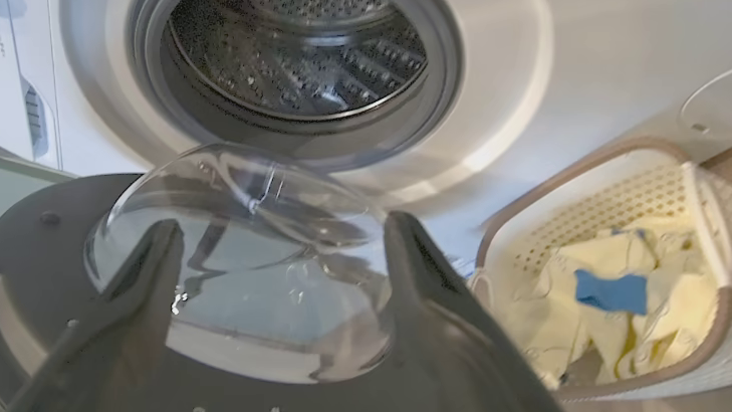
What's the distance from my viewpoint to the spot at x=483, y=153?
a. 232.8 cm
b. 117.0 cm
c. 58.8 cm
c
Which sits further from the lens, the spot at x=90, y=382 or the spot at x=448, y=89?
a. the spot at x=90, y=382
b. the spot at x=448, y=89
b
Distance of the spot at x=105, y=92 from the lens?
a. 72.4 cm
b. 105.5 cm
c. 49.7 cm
c
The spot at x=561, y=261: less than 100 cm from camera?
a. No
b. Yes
b
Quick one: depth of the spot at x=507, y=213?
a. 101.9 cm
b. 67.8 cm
b
